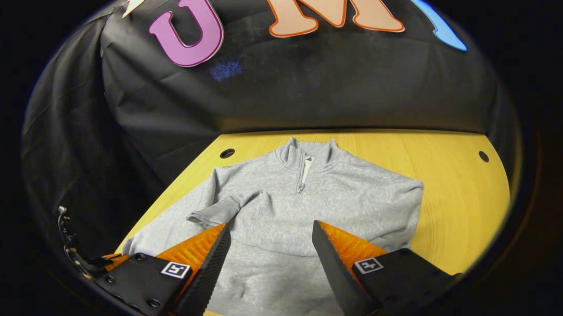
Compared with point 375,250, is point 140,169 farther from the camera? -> yes
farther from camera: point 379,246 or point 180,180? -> point 180,180
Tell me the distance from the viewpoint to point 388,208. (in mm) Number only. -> 201
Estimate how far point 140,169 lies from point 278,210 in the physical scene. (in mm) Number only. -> 755
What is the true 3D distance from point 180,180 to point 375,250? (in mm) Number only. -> 550
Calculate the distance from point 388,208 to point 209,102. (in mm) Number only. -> 573
